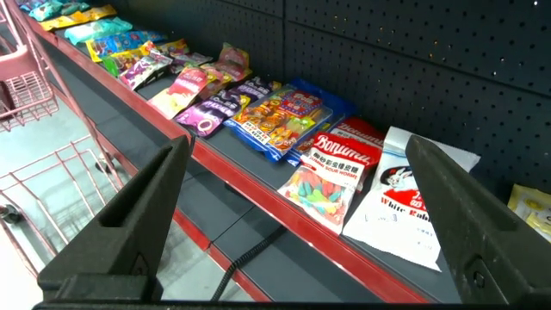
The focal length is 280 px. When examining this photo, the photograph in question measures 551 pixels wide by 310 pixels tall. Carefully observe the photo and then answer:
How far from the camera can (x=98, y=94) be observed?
148.9cm

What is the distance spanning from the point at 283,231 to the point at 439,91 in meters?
0.593

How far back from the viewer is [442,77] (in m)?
0.503

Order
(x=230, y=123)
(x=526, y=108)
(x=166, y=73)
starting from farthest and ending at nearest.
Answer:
(x=166, y=73)
(x=230, y=123)
(x=526, y=108)

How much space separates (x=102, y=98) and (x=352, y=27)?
54.60 inches

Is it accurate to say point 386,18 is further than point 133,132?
No

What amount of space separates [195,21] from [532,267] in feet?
3.261

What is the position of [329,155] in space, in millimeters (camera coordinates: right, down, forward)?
(95, -4, 521)

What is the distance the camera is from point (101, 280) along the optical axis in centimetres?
6.4

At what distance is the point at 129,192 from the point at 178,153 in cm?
2.8

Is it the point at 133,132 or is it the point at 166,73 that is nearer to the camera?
the point at 166,73

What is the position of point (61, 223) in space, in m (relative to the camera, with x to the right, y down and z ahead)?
(-0.812, 0.245, 1.065)

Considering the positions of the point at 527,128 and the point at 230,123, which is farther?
the point at 230,123

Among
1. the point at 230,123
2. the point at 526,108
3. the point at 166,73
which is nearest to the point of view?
the point at 526,108

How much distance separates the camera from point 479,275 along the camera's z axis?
8.1 cm

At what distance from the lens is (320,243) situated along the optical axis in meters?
0.462

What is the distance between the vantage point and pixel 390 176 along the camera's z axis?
18.56 inches

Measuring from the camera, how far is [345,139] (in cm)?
54.4

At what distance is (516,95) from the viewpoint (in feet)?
1.470

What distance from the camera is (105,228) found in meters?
0.077

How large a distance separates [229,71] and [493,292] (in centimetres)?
78.4

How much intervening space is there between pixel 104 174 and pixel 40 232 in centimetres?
29.5

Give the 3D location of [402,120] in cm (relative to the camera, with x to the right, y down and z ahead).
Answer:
(26.3, -7.8, 60.1)
